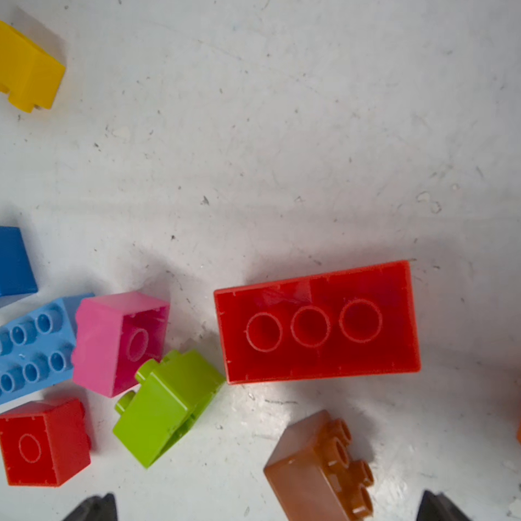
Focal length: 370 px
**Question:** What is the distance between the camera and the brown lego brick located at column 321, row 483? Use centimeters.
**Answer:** Approx. 11.5cm.

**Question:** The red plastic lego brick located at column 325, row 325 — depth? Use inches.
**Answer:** Approx. 4.7in.

